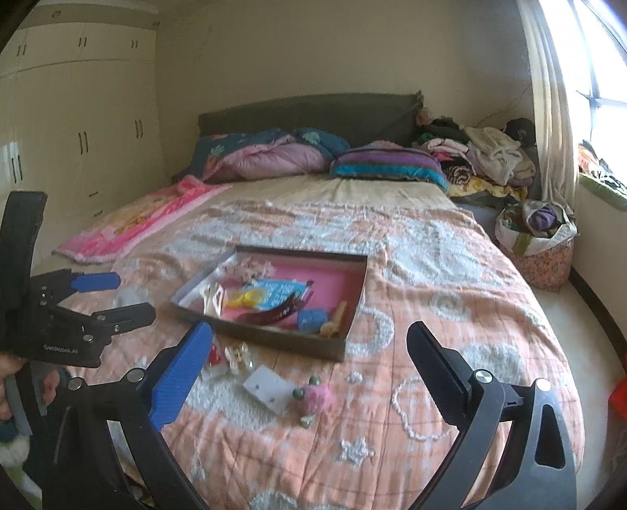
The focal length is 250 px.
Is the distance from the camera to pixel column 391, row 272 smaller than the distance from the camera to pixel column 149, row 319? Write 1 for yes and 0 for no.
0
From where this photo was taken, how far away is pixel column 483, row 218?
135.6 centimeters.
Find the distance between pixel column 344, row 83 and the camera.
188.8 centimeters.
